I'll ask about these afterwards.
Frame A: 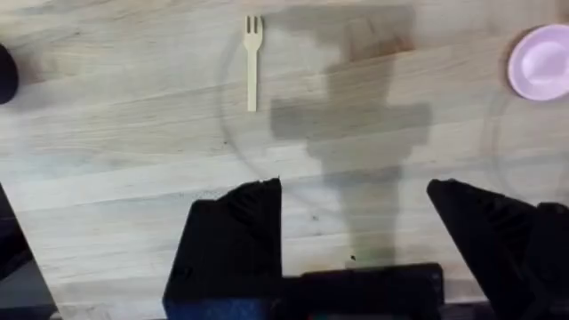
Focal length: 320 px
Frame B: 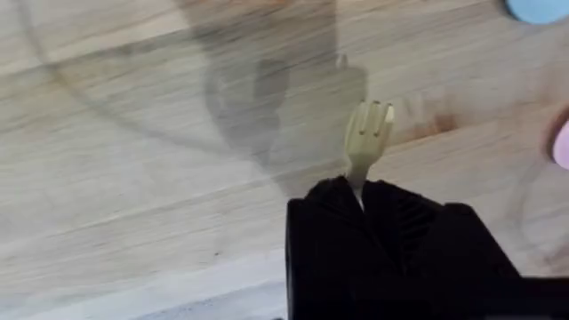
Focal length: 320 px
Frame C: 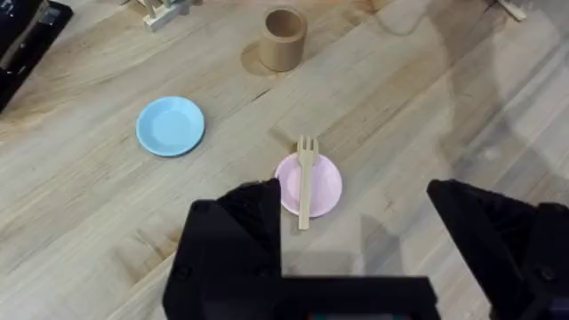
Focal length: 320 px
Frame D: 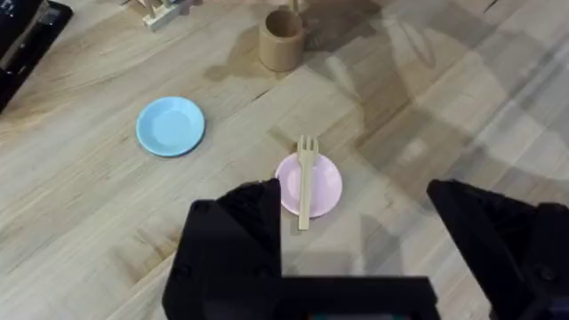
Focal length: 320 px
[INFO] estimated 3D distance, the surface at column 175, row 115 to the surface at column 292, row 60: 0.165 m
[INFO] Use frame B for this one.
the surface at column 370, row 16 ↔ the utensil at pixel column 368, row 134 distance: 0.102 m
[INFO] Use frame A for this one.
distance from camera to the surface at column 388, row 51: 0.379 m
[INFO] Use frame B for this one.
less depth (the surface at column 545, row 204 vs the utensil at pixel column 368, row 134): the utensil at pixel column 368, row 134
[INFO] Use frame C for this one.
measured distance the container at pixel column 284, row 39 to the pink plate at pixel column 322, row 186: 0.180 m
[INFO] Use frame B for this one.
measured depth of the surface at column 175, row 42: 0.225 m
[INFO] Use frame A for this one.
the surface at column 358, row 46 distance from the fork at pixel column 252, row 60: 0.130 m
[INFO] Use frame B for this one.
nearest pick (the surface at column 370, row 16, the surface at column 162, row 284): the surface at column 370, row 16
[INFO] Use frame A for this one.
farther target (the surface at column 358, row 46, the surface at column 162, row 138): the surface at column 162, row 138
